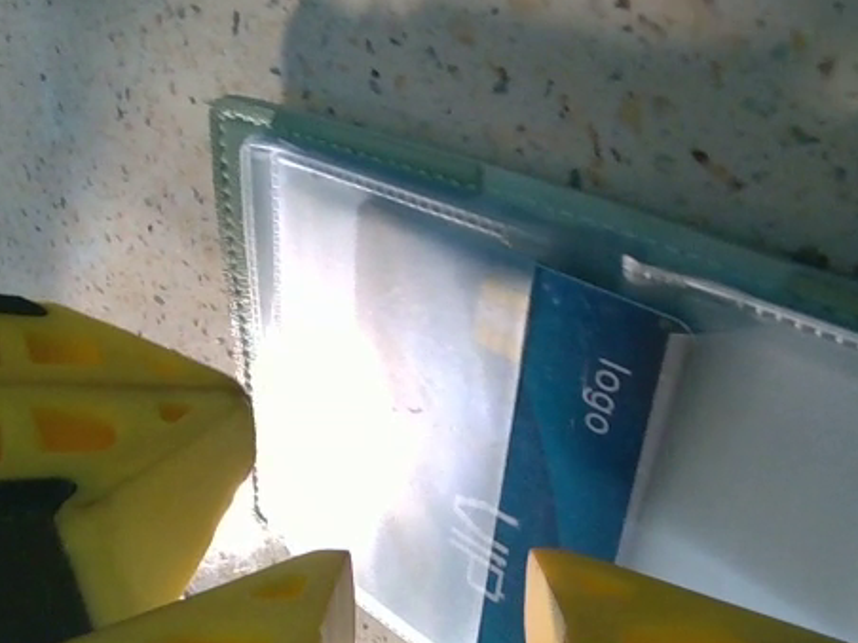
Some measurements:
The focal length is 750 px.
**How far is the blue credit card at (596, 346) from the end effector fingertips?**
About 3.6 cm.

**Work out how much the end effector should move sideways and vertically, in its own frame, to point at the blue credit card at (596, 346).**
2.0 cm to the right, 2.6 cm up.

